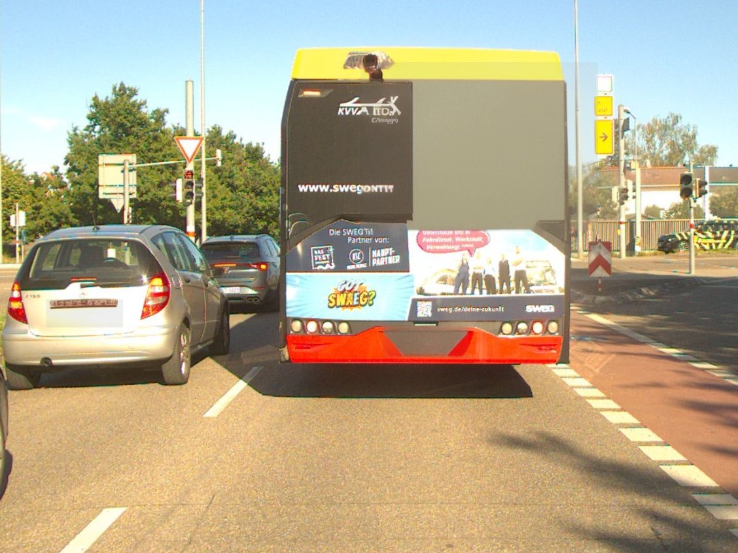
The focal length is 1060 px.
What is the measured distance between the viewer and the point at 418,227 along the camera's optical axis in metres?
9.02

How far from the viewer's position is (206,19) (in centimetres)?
3295

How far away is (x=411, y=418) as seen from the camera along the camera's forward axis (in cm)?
873

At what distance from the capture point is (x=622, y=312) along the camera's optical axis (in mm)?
19642

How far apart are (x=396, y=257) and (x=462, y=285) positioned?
61cm

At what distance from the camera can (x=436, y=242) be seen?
936 cm

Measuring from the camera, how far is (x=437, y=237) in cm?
924

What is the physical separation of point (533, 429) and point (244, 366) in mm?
4776

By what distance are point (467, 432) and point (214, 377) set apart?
406cm

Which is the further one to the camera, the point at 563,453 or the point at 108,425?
the point at 108,425

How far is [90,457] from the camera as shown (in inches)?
290

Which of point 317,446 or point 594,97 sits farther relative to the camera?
point 594,97

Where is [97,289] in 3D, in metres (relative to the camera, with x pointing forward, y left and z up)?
(10.49, 2.63, -0.11)

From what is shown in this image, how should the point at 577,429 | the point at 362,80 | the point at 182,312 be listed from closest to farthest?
the point at 577,429 < the point at 362,80 < the point at 182,312

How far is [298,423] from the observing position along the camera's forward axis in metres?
8.67

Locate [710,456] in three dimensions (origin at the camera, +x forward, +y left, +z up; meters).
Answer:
(7.27, -2.37, -1.20)

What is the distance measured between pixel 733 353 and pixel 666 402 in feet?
14.1

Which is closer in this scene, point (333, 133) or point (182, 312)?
point (333, 133)

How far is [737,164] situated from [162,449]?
2427 inches

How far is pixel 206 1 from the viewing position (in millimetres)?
32976

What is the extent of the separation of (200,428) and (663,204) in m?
59.7

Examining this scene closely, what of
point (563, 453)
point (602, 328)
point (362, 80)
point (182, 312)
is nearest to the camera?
point (563, 453)

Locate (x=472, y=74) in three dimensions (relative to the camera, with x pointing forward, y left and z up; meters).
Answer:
(8.97, -0.88, 1.65)
